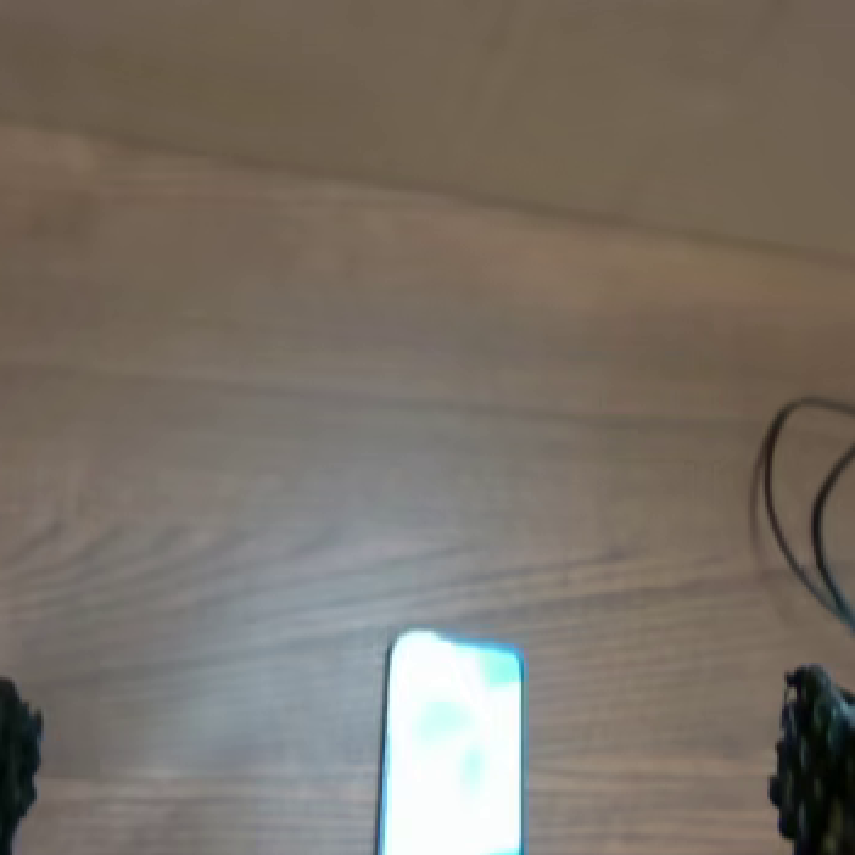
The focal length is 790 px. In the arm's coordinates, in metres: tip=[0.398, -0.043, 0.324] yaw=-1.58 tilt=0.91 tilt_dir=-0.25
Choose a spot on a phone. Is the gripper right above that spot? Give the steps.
Phone: pixel (451, 788)
Spot straight below the gripper: (213, 770)
Offset right in the image ~ 0.119 m
Offset up in the image ~ -0.007 m
Image right, in the arm's axes = (cos(yaw), sin(yaw)) = (cos(-1.58), sin(-1.58)) = (-0.009, -1.000)
Image up, in the arm's axes = (-sin(yaw), cos(yaw)) = (1.000, -0.009)
Move = offset right * image right + offset up * image up = 0.119 * (-0.009, -1.000) + (-0.007) * (1.000, -0.009) = (-0.008, -0.119) m
Goal = tip + move = (0.398, -0.043) + (-0.008, -0.119) = (0.390, -0.162) m
Distance to move = sqrt((-0.008)**2 + (-0.119)**2) = 0.119 m
Lined up (within 0.02 m)? 0.119 >= 0.02, so no
